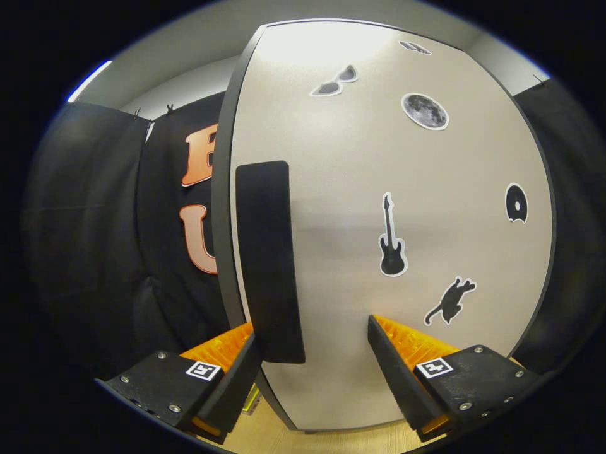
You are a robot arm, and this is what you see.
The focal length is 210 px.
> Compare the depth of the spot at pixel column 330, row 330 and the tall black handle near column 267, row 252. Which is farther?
The spot at pixel column 330, row 330
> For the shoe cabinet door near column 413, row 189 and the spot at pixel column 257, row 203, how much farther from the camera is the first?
Around 2.8 cm
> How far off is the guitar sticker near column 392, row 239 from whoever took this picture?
Around 13.4 cm
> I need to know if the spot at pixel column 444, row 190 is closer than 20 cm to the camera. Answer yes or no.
Yes
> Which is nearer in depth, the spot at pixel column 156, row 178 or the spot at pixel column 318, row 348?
The spot at pixel column 318, row 348
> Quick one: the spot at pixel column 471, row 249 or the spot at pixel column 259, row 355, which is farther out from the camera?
The spot at pixel column 471, row 249
